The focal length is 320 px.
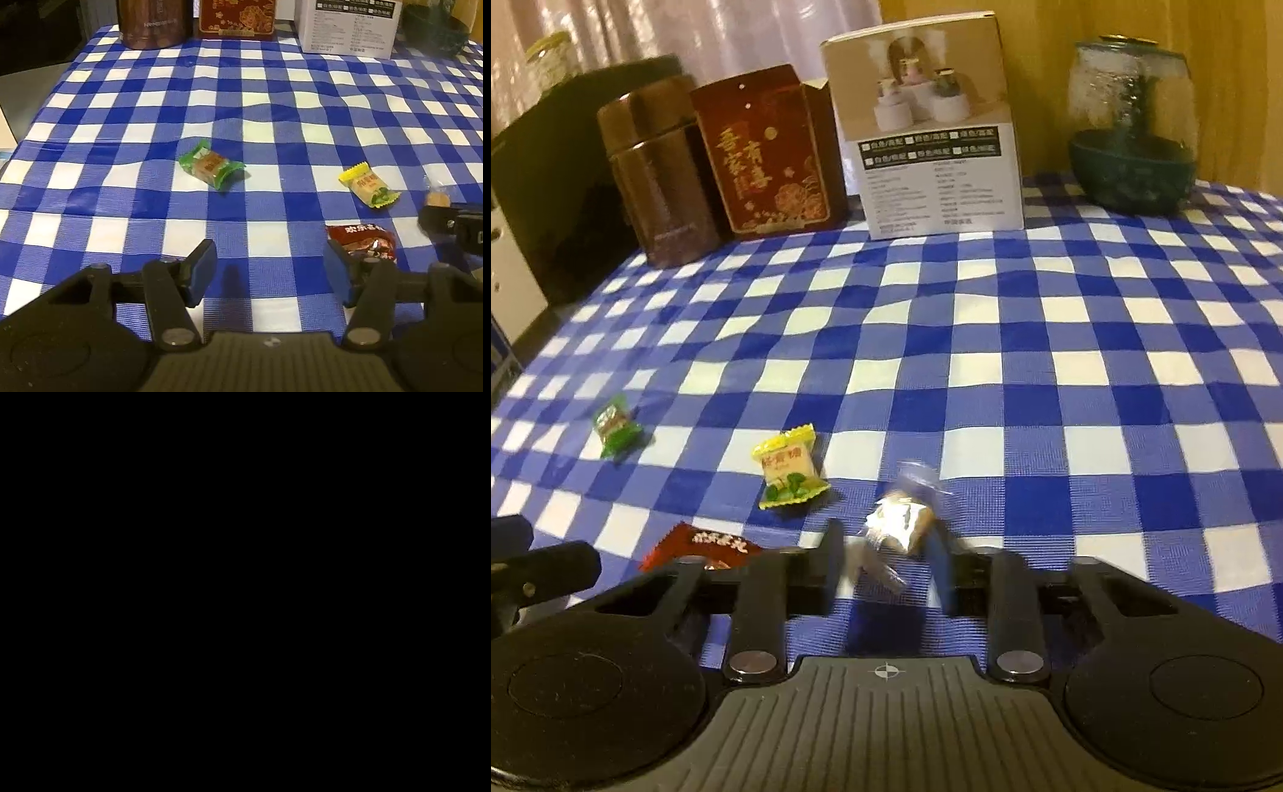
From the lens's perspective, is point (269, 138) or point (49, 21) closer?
point (269, 138)

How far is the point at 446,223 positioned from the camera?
0.171 meters

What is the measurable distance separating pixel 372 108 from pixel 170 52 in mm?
265

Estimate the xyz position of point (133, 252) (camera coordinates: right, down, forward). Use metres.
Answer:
(-0.071, 0.037, 0.196)

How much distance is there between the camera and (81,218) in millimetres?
210

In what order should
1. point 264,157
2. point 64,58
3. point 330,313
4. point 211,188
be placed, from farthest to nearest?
point 64,58, point 264,157, point 211,188, point 330,313

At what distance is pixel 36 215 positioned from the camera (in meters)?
0.209

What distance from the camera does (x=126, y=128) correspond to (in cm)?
27.7

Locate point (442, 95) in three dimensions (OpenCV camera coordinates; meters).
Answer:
(0.263, -0.128, 0.339)

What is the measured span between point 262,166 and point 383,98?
18.5 centimetres

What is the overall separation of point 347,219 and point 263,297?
0.282 ft

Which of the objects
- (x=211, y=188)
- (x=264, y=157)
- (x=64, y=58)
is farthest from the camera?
(x=64, y=58)

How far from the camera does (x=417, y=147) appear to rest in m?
0.272

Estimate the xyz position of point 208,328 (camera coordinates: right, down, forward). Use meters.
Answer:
(-0.020, 0.075, 0.168)

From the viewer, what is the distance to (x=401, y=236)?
0.688 ft

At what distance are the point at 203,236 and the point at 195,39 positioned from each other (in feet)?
1.056

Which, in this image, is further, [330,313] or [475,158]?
[475,158]

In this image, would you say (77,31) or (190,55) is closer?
(190,55)

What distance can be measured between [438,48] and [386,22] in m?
0.137

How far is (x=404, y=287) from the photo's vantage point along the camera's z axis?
0.281 ft

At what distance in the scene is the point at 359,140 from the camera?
27.8cm

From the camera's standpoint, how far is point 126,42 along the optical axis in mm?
385

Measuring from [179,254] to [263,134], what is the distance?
0.445 feet
